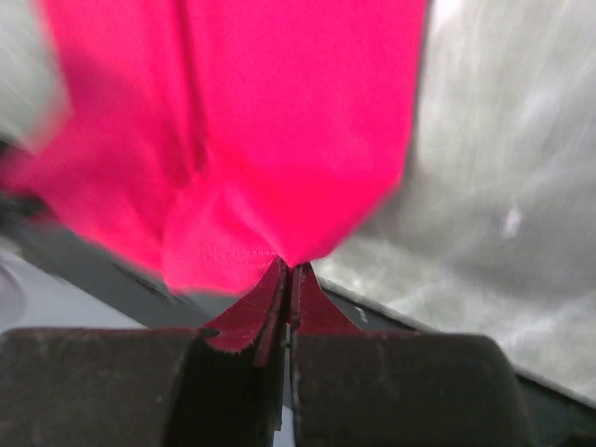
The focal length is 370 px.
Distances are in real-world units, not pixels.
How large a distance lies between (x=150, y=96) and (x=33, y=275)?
0.948 ft

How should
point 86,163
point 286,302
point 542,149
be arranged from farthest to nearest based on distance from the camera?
point 86,163 → point 542,149 → point 286,302

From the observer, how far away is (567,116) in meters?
0.135

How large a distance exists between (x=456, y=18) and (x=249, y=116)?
10.4 cm

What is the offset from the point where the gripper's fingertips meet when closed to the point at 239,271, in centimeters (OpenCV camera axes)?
(-2.5, 0.5, 2.0)

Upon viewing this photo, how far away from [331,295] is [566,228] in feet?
0.402

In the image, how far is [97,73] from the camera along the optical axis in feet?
0.725

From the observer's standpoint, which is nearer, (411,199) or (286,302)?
(286,302)

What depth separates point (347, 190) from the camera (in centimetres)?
17.8

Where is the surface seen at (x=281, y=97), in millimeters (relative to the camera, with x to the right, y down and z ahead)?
(-12, -61, 179)

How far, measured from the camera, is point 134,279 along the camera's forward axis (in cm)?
29.9

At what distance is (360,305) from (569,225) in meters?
0.110

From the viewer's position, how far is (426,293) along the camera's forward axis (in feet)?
0.626

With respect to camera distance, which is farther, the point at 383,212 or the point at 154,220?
the point at 154,220

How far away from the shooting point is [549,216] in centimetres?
15.1

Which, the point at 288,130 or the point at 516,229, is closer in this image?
the point at 516,229

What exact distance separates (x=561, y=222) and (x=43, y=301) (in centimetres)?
47.3

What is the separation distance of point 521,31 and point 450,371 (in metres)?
0.145

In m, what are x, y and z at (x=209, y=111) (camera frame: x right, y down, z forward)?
(-0.053, -0.060, 0.200)

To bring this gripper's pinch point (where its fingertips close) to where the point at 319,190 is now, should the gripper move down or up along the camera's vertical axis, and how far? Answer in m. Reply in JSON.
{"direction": "up", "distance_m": 0.034}

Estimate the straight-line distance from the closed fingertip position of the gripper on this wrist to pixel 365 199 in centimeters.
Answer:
5.1

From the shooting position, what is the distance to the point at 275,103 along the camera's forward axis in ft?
0.596

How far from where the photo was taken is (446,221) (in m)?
0.171

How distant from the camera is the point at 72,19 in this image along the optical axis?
8.36 inches

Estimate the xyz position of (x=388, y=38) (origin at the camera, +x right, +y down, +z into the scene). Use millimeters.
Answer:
(34, -74, 148)

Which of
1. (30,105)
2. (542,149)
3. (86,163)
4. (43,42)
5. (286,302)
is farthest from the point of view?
(30,105)

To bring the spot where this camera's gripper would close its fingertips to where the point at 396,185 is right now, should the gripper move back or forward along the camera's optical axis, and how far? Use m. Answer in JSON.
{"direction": "forward", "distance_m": 0.023}
